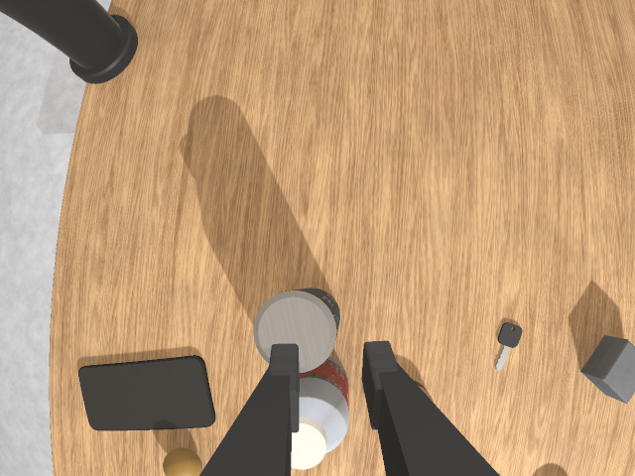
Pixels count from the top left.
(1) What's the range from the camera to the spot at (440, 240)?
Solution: That's 39.0 centimetres.
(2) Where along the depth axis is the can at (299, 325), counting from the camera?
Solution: Roughly 25.8 centimetres from the viewpoint.
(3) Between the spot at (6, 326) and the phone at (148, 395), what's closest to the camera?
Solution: the phone at (148, 395)
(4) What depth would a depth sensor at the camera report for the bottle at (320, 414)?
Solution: Roughly 24.9 centimetres.
